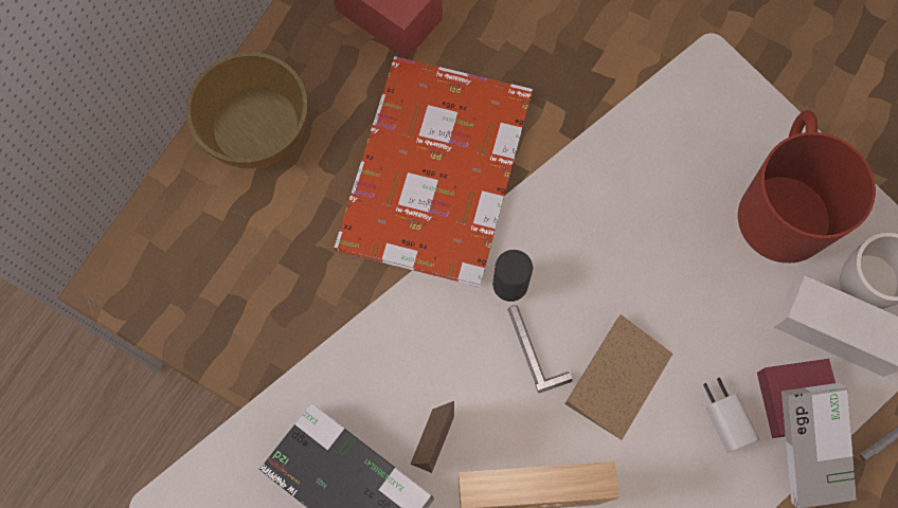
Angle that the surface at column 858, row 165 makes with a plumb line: 4°
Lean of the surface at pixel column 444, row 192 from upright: 90°
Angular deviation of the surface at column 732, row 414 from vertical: 90°
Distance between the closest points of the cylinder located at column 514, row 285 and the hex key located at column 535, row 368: 0.5 cm
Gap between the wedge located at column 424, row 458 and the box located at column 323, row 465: 1.0 cm
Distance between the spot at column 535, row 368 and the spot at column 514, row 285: 7.9 cm
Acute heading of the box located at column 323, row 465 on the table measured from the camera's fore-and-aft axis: 52°
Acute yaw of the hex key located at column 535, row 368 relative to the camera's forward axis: 18°
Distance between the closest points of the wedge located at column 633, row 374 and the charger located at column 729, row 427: 3.4 cm
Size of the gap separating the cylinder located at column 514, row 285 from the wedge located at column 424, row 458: 11.1 cm
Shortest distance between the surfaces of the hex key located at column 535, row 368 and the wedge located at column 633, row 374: 0.4 cm
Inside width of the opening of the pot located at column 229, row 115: 10.0 cm
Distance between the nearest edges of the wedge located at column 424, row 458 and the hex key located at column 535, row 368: 7.4 cm
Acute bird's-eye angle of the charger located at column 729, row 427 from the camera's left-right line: 68°
